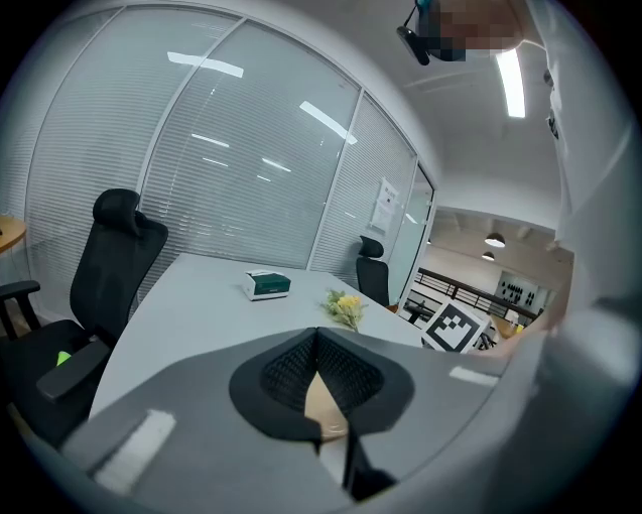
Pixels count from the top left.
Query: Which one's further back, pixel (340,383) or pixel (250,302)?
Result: Pixel (250,302).
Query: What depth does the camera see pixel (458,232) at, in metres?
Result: 3.61 m.
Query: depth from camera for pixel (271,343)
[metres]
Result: 0.08 m.
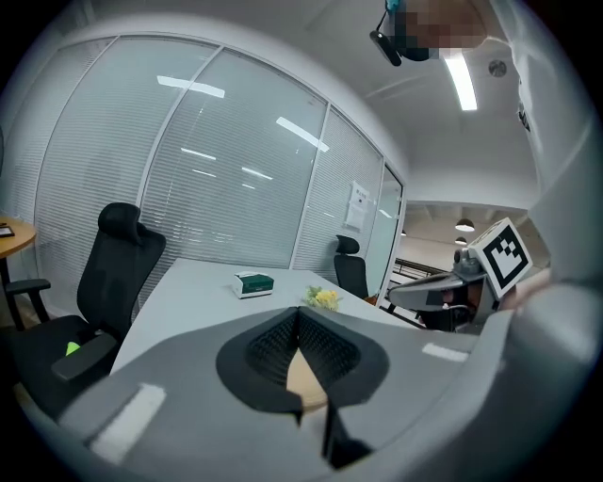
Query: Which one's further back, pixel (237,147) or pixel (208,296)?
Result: Pixel (237,147).
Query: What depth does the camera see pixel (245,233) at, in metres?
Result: 0.91 m.
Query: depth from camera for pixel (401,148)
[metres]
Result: 2.06 m.
